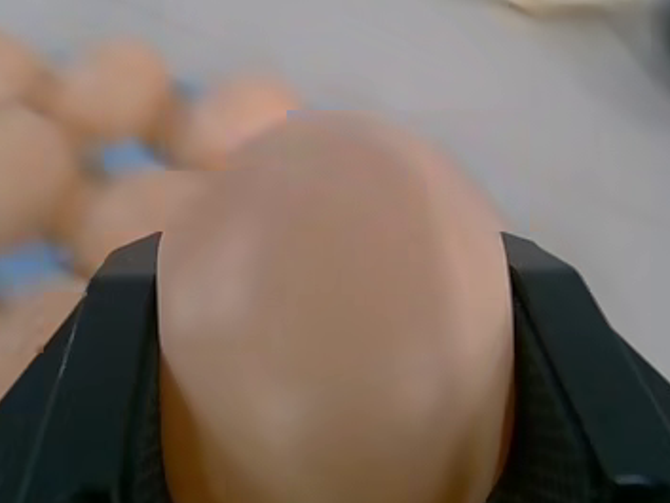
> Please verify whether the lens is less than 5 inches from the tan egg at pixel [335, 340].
Yes
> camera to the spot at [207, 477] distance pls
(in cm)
Approximately 6.9 centimetres.
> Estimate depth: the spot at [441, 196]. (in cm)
7.5 centimetres, roughly.
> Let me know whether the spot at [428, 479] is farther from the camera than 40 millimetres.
Yes
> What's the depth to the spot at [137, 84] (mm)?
Estimated at 247 millimetres.
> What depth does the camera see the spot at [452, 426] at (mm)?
Around 67 millimetres.
